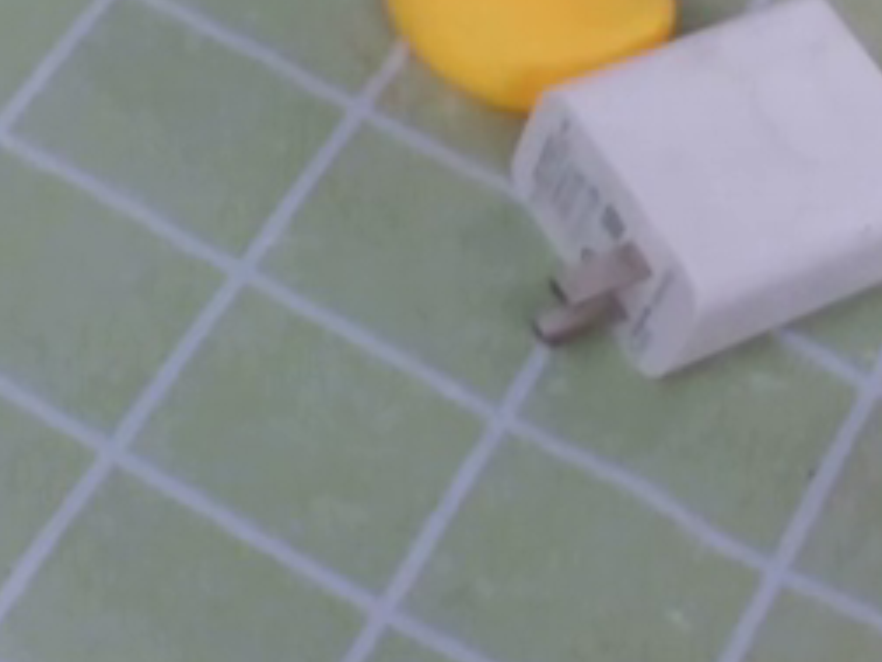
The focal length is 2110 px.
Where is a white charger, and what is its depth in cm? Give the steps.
Position in the image: (740, 176)
Opposite edges: (662, 47), (779, 329)
Apparent span = √((779 - 662)² + (329 - 47)²) = 305 px
True span ≈ 5.1 cm
Distance = focal length × true span / apparent span = 2110 × 5.1 / 305 = 35.3 cm
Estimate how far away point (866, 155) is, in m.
0.35
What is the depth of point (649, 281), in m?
0.34
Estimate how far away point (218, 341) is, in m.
0.35
